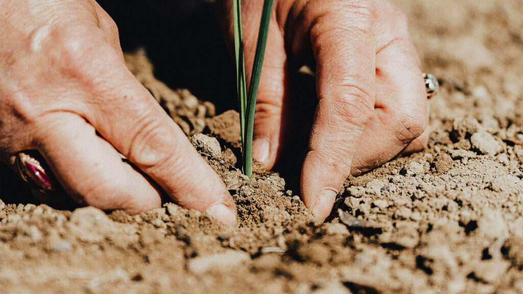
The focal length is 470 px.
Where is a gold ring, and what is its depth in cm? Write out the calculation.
Location: (34, 173)
Edges: (17, 153), (51, 192)
Apparent size = √((51 - 17)² + (192 - 153)²) = 52 px
True size ≈ 2.1 cm
Distance from the camera = focal length × true size / apparent size = 470 × 2.1 / 52 = 19.0 cm
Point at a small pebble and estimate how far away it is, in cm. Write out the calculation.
Location: (217, 261)
Edges: (187, 267), (248, 255)
Apparent size = √((248 - 187)² + (267 - 255)²) = 62 px
True size ≈ 2.2 cm
Distance from the camera = focal length × true size / apparent size = 470 × 2.2 / 62 = 16.7 cm
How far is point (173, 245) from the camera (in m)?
0.174
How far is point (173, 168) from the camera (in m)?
0.189
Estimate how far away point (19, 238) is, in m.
0.169
